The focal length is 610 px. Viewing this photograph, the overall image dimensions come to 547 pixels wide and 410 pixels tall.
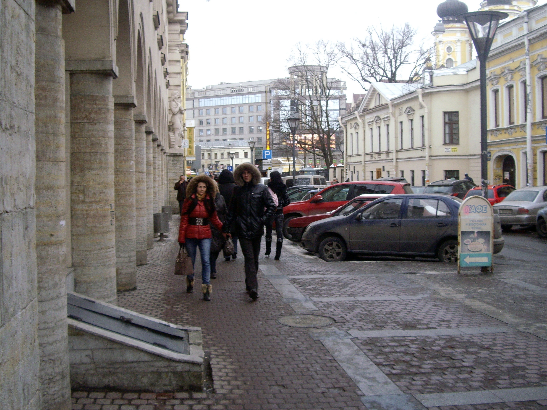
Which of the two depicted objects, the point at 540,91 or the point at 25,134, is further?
the point at 540,91

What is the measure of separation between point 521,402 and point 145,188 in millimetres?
10004

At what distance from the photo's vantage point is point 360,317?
7.57 m

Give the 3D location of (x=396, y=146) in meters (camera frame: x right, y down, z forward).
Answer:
(10.85, -5.21, 53.58)

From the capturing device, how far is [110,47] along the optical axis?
7910 millimetres

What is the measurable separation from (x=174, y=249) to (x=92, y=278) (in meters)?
8.27

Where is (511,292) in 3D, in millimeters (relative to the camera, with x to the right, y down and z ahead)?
(3614, 1329, 9198)

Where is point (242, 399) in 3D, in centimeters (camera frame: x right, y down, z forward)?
(-24, 153, 485)

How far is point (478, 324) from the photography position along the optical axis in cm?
719

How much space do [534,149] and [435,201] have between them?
24.6 meters

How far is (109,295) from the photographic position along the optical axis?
7.90 metres

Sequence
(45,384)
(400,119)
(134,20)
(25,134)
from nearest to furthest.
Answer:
(25,134)
(45,384)
(134,20)
(400,119)

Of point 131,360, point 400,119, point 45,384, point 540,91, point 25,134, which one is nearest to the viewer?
point 25,134

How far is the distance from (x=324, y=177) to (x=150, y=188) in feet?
135

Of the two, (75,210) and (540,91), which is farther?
(540,91)

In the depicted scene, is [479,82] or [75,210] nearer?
[75,210]

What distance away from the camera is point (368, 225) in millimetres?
12863

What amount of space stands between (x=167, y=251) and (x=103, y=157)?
26.1 ft

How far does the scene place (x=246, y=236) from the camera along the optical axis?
8.66 meters

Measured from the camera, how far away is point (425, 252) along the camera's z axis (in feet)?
41.5

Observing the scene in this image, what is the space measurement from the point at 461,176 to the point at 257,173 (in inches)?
1543

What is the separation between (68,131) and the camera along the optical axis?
7.92m

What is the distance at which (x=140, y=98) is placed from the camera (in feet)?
46.2
